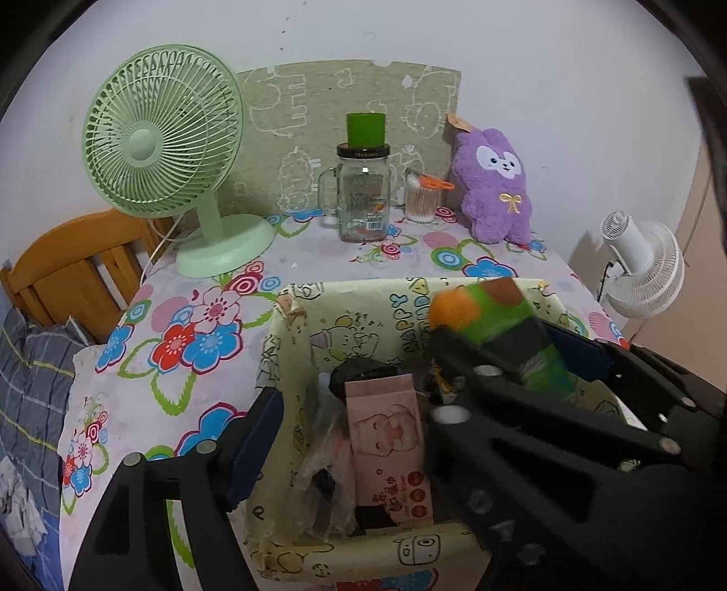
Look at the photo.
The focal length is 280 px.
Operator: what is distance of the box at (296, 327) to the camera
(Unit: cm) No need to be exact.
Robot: 17
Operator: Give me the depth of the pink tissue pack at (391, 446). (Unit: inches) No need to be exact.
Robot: 6
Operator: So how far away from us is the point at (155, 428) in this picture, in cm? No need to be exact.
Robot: 19
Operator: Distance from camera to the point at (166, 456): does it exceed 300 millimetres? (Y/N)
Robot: N
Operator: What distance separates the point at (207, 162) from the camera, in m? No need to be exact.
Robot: 0.23
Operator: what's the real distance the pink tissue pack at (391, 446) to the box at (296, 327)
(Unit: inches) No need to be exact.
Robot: 4
